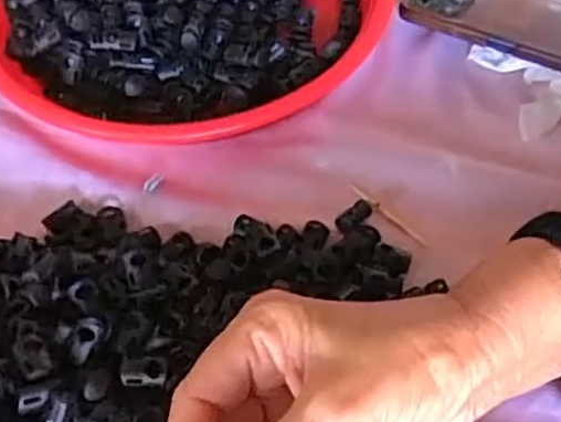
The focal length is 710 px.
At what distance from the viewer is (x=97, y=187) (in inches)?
15.57

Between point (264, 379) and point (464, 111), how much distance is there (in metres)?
0.233

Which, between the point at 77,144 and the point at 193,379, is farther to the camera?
the point at 77,144

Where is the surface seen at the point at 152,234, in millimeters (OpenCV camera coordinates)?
(-65, 13, 378)

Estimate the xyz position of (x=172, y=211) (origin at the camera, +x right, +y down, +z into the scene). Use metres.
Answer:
(-0.056, 0.001, 0.385)

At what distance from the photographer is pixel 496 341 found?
252mm

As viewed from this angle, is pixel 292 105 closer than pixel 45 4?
Yes

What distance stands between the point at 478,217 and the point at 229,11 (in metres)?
0.205

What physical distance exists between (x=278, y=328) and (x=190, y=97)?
20.6 cm

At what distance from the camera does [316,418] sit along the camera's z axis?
0.759 ft

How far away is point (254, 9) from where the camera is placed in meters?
0.466

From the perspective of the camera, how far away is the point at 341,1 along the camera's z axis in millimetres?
471

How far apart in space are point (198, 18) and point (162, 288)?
0.185 metres

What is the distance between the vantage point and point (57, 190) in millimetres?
397

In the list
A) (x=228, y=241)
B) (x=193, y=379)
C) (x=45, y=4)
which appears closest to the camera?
(x=193, y=379)

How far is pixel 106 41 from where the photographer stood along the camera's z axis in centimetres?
43.6

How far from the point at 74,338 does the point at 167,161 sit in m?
0.129

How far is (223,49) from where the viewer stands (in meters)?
0.440

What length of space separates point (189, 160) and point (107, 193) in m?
0.049

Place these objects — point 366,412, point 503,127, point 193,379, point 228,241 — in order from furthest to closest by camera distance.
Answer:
point 503,127, point 228,241, point 193,379, point 366,412

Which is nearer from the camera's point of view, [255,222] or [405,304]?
[405,304]

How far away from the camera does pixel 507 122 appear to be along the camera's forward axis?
413 millimetres

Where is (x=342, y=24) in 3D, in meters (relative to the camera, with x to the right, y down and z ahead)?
(0.040, -0.115, 0.449)
